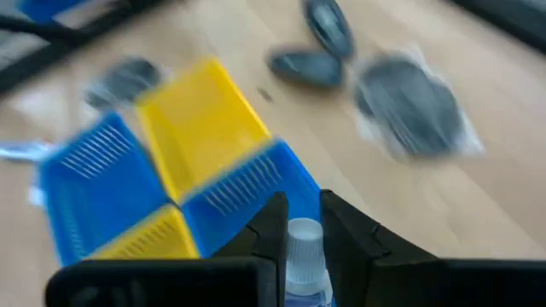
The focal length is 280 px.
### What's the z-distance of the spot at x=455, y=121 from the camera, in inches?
The depth is 10.9 in.

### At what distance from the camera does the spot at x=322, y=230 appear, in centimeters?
Around 9.4 cm.

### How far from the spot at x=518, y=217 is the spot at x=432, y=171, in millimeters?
It's about 75 mm.

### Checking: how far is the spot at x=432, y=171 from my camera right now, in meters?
Close to 0.274 m.

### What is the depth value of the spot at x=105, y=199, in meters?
0.352 m, roughly.

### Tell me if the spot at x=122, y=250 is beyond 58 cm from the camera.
nope

